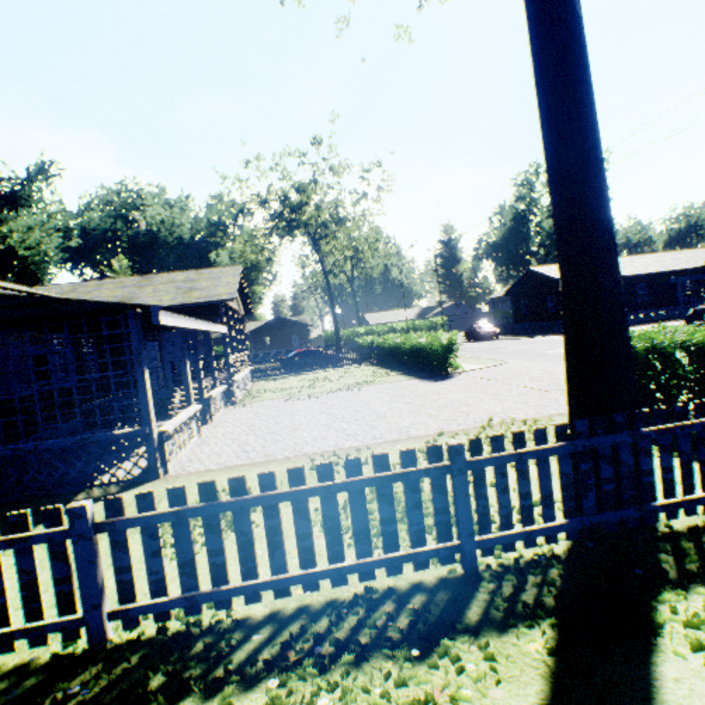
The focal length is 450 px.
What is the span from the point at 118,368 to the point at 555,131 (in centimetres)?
1874

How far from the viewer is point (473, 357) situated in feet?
87.6

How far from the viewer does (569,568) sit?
427 cm

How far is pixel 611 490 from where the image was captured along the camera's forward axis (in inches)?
188

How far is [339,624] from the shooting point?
3.90 m

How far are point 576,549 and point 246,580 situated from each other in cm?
329

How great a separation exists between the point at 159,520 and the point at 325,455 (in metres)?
5.53

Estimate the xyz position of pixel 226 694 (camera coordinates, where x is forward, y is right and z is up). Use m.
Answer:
(3.21, -0.90, -2.46)

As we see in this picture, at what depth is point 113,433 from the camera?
353 inches

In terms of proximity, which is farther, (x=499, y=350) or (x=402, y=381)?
(x=499, y=350)

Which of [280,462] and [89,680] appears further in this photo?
[280,462]

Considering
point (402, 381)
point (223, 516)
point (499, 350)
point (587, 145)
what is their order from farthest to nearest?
point (499, 350) → point (402, 381) → point (223, 516) → point (587, 145)

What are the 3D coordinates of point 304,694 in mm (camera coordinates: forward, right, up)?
(3123, -339, -2387)

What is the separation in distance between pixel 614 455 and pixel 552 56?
4434mm

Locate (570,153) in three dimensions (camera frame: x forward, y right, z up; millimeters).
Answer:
(5000, 2410, 2187)

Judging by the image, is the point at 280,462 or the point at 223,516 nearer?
the point at 223,516

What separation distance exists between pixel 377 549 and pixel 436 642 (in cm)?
164

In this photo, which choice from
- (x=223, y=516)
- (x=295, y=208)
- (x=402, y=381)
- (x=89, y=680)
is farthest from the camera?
(x=295, y=208)

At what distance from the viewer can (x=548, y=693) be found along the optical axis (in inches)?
116

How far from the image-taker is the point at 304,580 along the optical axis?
4.26 meters

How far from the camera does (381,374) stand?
948 inches

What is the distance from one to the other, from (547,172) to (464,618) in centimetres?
480

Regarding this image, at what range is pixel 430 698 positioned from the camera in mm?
2976
